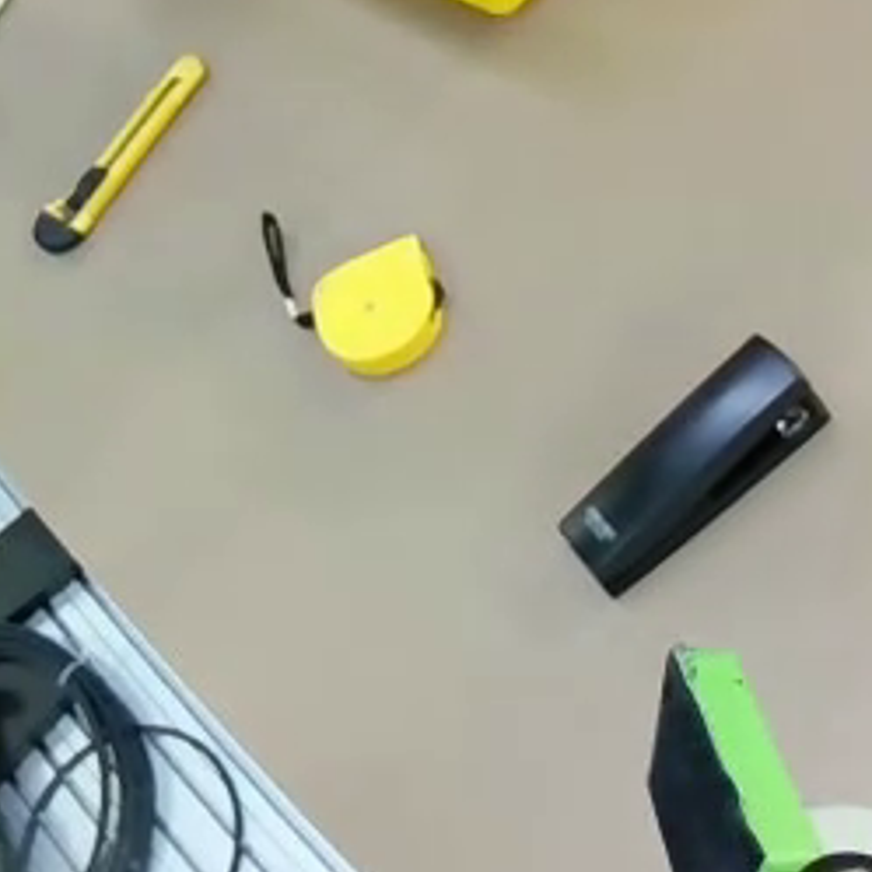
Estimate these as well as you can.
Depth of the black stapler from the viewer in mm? Depth: 464 mm.
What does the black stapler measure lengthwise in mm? Maybe 111 mm.
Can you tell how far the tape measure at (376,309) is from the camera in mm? Somewhere near 593 mm.
